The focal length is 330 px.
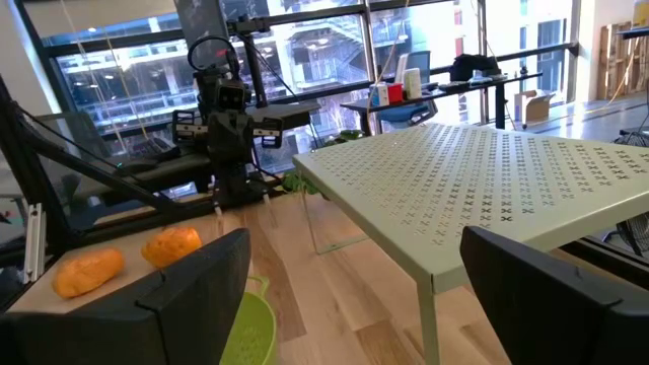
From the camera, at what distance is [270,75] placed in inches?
135.52

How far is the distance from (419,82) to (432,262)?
8.431ft

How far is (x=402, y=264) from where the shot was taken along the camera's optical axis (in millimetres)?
178

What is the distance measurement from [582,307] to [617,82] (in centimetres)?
553.0

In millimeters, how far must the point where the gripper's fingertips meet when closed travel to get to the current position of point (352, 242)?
402

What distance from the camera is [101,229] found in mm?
700

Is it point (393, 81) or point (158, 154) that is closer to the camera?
point (158, 154)

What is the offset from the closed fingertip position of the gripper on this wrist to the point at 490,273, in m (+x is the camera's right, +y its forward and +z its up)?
(0.034, -0.019, -0.006)

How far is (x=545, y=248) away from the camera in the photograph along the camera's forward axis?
173mm

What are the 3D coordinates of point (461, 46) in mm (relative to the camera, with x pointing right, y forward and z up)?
(1493, 3733, 1575)

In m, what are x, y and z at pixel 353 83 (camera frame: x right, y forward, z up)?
(0.240, 3.596, 1.096)

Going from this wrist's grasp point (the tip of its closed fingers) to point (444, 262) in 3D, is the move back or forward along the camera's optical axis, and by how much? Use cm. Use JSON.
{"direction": "forward", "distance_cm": 5.1}

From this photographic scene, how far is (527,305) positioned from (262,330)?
0.848ft

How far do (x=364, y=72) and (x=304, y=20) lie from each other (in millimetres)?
829

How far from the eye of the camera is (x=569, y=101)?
4516 mm

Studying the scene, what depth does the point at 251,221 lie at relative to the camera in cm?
64.8

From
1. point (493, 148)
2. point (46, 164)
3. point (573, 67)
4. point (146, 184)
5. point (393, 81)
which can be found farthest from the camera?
point (573, 67)

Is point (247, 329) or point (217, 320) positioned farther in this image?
point (247, 329)

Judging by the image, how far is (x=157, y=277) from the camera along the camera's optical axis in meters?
0.070

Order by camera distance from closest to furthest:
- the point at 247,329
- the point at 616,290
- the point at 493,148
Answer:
1. the point at 616,290
2. the point at 247,329
3. the point at 493,148

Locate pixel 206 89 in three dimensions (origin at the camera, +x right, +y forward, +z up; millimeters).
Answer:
(-228, 594, 171)

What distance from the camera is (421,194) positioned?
24.6 cm

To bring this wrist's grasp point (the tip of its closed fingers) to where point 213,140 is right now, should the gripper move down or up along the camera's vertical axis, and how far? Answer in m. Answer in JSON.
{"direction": "up", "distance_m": 0.089}

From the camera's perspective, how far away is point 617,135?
315.5 centimetres

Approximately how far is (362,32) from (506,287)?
12.559 feet

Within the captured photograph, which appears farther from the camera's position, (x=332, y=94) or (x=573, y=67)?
(x=573, y=67)

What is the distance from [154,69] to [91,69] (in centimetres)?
57.7
